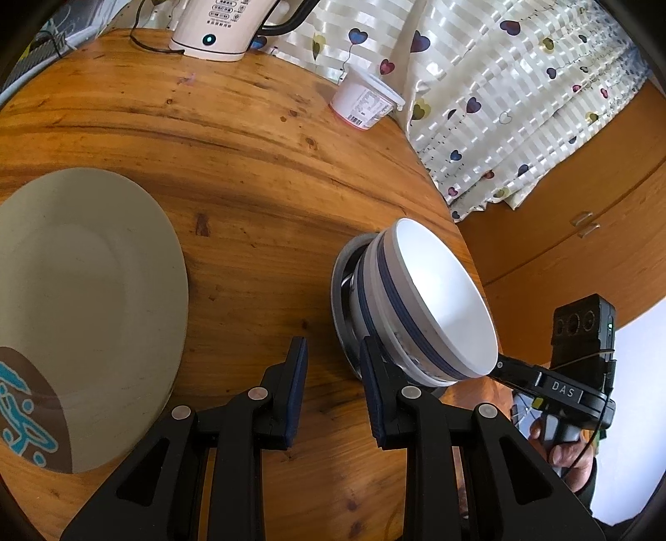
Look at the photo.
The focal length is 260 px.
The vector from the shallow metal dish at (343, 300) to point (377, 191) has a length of 21.7 centimeters.
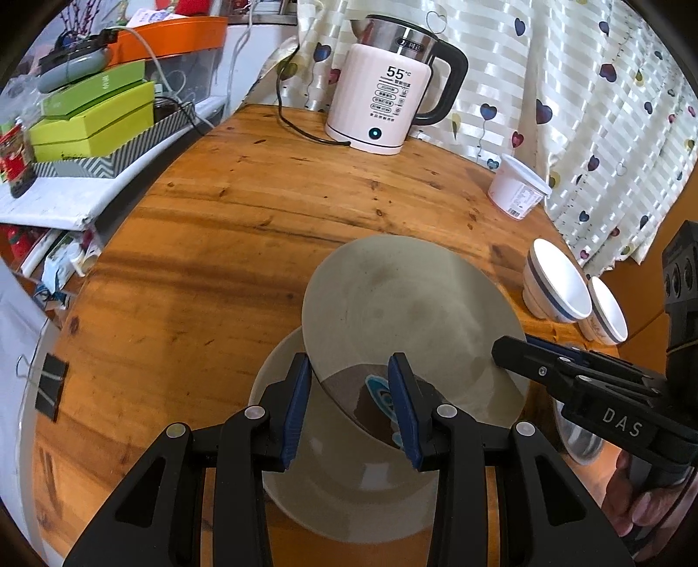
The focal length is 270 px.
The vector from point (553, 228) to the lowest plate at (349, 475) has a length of 67.4 centimeters.
